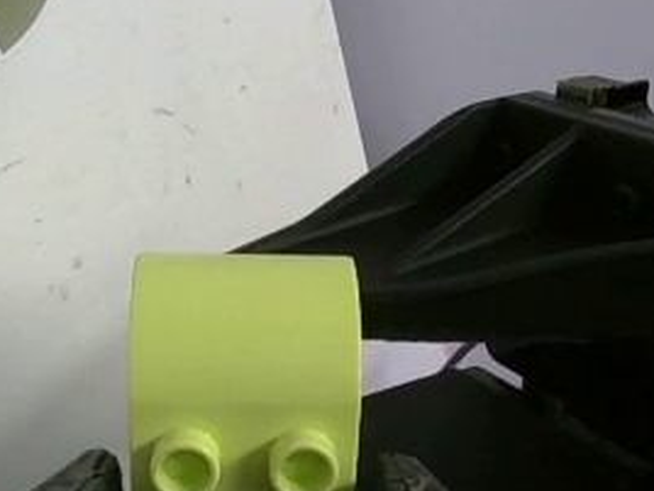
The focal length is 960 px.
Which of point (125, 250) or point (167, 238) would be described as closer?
point (125, 250)

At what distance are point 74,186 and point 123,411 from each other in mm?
102

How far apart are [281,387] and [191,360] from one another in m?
0.013

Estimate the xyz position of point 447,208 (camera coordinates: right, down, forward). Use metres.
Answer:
(0.022, -0.006, 0.182)

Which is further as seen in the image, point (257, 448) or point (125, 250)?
point (125, 250)

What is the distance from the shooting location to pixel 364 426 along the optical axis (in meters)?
0.193

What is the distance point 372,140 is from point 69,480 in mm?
649

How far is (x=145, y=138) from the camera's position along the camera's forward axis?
18.03 inches

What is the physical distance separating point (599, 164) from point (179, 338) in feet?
0.279

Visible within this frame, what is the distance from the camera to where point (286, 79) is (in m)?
0.600

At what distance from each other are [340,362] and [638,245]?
0.162 ft

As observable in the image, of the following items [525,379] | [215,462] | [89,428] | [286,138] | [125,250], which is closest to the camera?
[215,462]

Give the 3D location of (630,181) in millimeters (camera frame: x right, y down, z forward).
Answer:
(52, -10, 169)

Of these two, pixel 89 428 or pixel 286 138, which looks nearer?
pixel 89 428

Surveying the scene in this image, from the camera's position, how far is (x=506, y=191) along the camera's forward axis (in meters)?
0.169

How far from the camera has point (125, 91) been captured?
17.58 inches

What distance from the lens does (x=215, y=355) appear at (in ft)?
0.425

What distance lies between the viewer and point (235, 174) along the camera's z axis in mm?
533

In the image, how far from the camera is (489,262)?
15.9 centimetres

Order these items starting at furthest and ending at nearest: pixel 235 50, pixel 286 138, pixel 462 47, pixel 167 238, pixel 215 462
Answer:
pixel 462 47, pixel 286 138, pixel 235 50, pixel 167 238, pixel 215 462

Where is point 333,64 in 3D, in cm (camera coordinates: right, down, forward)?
(0.3, -12.0, 66.5)

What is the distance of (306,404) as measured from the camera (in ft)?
0.428

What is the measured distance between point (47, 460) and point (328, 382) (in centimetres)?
27.8
